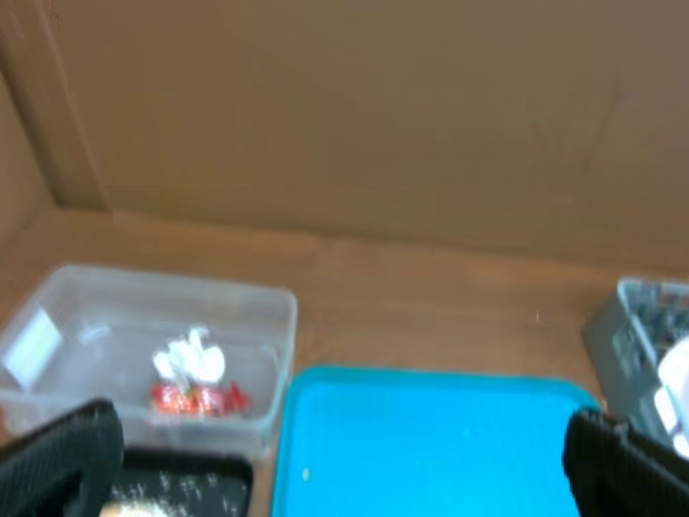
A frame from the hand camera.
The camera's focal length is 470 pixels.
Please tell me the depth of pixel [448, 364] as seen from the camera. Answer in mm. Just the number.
658
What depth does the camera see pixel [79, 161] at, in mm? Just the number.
783
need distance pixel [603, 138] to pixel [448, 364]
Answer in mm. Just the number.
398
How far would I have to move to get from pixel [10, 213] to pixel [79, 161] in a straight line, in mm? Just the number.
136
